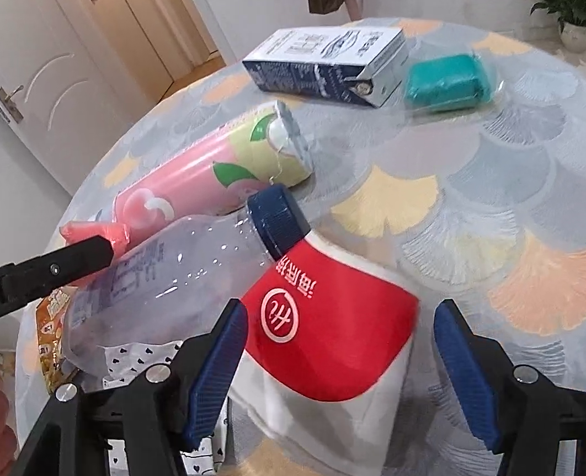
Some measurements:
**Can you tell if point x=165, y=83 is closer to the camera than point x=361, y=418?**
No.

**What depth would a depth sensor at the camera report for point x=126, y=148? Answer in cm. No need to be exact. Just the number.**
36

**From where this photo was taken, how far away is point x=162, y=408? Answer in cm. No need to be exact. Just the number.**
7

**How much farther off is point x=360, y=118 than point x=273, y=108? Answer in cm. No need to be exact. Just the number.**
4

